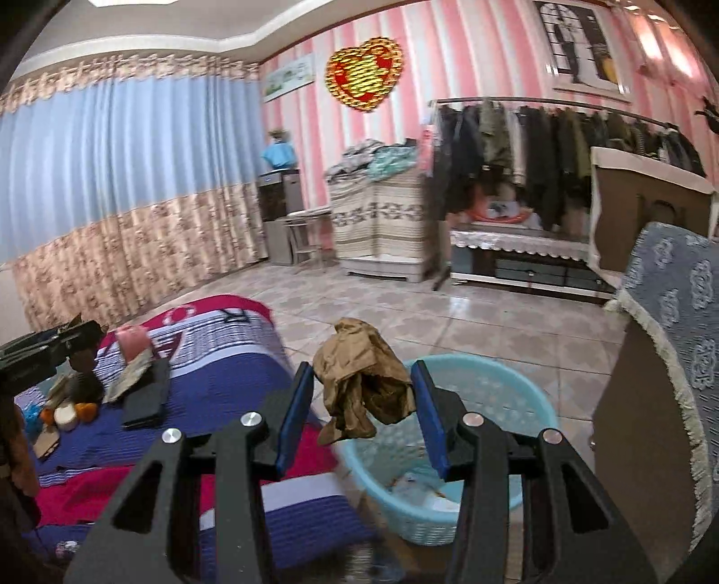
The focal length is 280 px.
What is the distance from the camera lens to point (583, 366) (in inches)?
36.26

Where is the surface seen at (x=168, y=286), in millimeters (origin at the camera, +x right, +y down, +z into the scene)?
(-1869, -84, 2220)

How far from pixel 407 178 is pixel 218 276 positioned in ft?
7.03

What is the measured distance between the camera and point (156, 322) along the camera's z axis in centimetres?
51.7

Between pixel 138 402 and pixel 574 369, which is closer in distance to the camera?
pixel 138 402

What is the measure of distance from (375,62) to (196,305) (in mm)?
2560

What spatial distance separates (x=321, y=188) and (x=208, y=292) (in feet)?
5.05

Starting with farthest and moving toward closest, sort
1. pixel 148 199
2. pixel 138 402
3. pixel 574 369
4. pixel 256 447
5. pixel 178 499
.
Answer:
pixel 148 199
pixel 574 369
pixel 138 402
pixel 256 447
pixel 178 499

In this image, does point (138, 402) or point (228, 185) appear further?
point (228, 185)

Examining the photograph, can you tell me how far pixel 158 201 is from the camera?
1965 mm

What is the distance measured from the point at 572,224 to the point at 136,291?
365.2 cm

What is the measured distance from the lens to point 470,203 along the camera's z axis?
189.1 centimetres

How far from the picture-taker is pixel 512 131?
50.33 inches

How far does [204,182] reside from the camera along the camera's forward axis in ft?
7.61

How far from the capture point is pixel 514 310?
4.908ft

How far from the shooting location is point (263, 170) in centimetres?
285.4

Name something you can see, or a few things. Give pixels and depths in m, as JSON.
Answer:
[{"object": "pale blue plastic basket", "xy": [509, 397], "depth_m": 0.327}]

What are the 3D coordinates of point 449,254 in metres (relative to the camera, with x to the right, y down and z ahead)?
(0.703, -0.321, 2.105)
